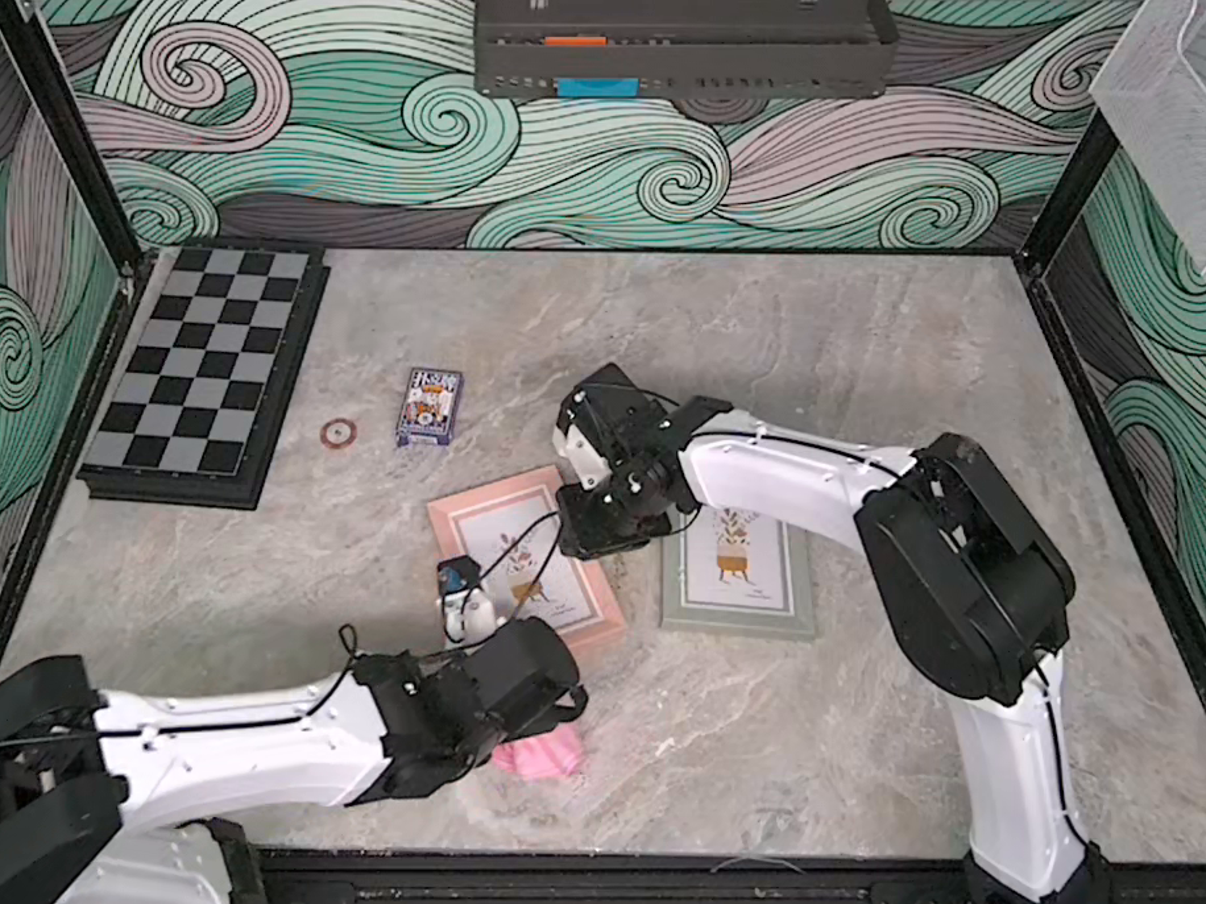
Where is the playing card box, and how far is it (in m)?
(427, 418), 1.051 m
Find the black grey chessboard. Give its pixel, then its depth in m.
(191, 407), 1.038 m
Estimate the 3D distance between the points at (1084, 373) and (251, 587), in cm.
100.4
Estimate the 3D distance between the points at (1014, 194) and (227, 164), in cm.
98.1
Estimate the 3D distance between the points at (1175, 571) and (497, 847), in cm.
75.2
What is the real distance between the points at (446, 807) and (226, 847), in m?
0.216
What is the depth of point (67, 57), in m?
1.061
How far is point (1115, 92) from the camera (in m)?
0.991
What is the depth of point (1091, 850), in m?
0.649
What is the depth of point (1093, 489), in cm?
101.8
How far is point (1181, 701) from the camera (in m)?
0.875
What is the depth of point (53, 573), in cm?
95.7
